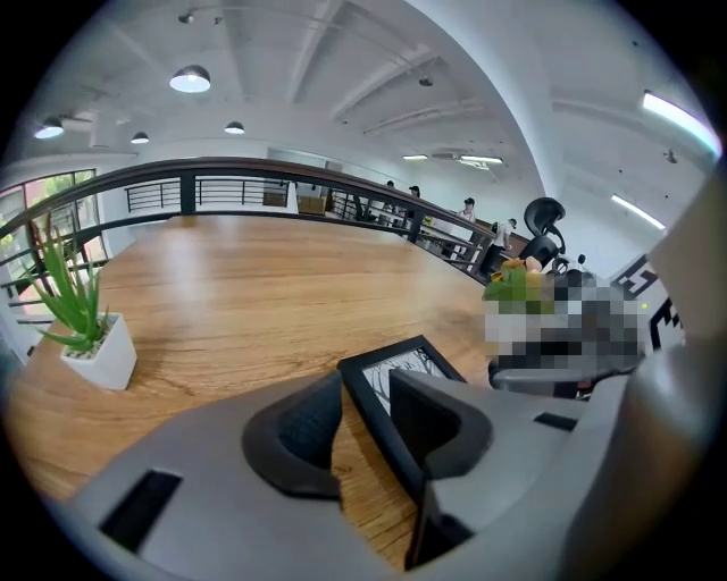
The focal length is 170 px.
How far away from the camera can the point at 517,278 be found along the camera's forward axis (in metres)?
0.20

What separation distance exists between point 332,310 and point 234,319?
4.58 inches

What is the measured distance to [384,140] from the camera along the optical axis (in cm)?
468.7

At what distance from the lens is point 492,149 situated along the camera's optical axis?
2855 mm

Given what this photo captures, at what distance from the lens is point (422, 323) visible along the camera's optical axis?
9.55 inches

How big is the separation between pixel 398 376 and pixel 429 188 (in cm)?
641.5

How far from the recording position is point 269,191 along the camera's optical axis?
438.0 centimetres

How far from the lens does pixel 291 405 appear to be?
0.194 ft

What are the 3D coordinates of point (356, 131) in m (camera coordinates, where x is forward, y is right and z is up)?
(4.246, -0.231, 4.960)

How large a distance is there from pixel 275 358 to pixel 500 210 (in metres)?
5.78

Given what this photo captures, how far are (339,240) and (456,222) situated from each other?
1218 millimetres

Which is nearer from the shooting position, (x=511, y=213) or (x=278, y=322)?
(x=278, y=322)

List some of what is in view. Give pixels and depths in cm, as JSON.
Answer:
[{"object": "dark railing", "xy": [284, 187], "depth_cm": 458.2}]

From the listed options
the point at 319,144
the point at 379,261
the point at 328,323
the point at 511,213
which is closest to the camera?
the point at 328,323

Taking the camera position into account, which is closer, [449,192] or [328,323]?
[328,323]

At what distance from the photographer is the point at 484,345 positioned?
0.758ft

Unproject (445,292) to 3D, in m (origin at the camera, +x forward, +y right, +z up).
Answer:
(0.373, 0.190, -0.008)

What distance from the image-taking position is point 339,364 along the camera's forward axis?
0.477 ft
